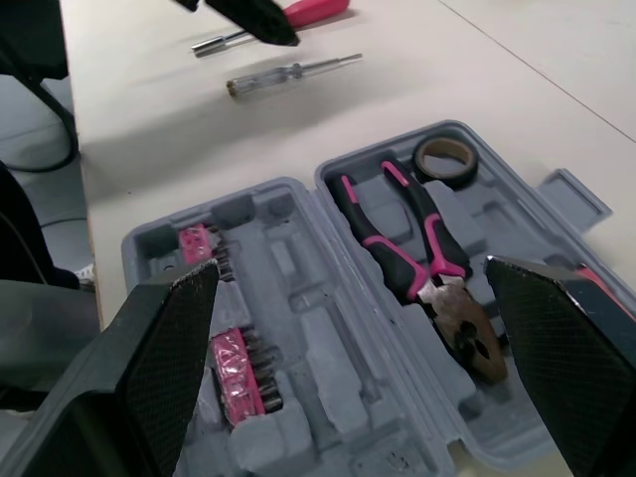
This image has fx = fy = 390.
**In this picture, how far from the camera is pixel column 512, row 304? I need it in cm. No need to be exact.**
Looks like 9 centimeters.

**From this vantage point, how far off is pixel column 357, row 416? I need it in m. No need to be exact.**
0.18 meters from the camera.

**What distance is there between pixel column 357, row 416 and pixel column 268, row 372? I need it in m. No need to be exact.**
They're about 0.05 meters apart.

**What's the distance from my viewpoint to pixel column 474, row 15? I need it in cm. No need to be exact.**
Maybe 40 centimeters.

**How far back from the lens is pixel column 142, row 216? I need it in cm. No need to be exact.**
Roughly 28 centimeters from the viewpoint.

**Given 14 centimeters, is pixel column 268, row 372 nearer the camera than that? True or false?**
False.

